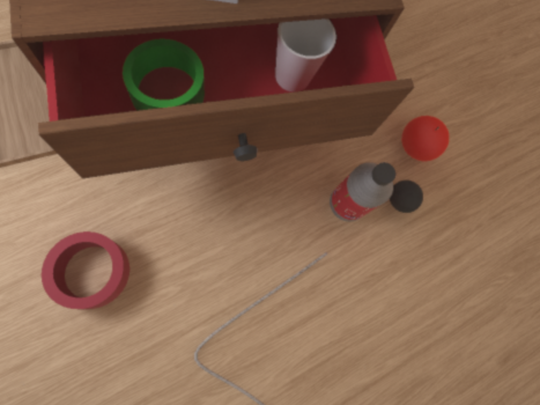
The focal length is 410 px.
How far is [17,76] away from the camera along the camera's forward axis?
0.691 meters

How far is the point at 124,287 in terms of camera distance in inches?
24.89

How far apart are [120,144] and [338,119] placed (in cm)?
24.7

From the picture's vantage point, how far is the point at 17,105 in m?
0.679

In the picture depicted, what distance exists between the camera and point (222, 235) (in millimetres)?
672

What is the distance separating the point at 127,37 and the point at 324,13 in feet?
0.921

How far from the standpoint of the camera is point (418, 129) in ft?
2.268

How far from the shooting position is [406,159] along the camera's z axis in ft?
2.455

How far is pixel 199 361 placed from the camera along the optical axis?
2.033 ft

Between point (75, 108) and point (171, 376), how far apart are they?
389 mm

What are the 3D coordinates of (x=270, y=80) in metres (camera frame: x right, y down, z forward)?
(0.001, -0.172, 0.575)

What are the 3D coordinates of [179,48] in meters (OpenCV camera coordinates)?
(-0.112, -0.194, 0.516)

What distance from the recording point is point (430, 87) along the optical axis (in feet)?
2.608
